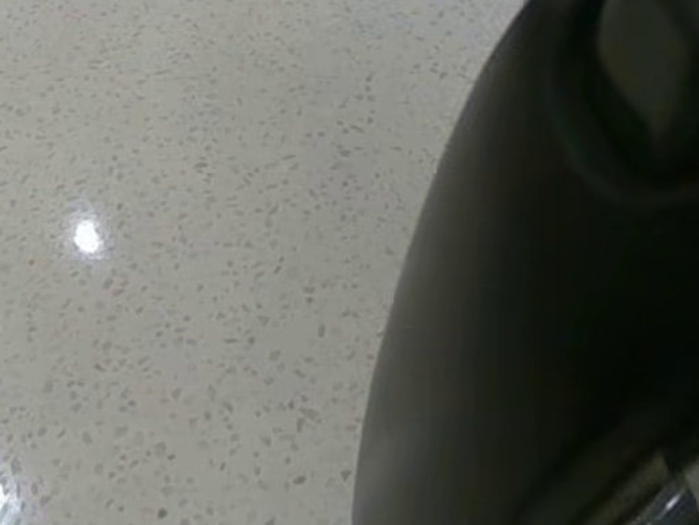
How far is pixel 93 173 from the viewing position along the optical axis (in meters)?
0.362

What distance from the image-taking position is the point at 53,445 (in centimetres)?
28.0

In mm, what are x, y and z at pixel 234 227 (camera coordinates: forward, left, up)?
(342, 45, 13)

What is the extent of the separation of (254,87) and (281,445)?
177mm

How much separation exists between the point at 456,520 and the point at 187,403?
0.220 meters

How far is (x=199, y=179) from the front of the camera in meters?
0.358

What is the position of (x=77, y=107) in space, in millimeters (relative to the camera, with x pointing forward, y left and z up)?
(389, 122, 69)

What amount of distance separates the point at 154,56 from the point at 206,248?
122mm

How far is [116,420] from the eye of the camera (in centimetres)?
28.7

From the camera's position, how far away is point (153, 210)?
0.348m

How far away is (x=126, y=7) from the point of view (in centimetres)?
43.5

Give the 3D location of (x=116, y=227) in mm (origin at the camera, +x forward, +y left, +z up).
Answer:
(343, 92, 14)

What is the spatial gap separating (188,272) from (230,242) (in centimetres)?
2.1

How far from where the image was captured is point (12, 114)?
0.387 meters

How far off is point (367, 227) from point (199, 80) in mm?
116

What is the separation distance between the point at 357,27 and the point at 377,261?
139mm

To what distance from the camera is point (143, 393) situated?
29.3 centimetres

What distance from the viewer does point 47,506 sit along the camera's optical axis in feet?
0.874
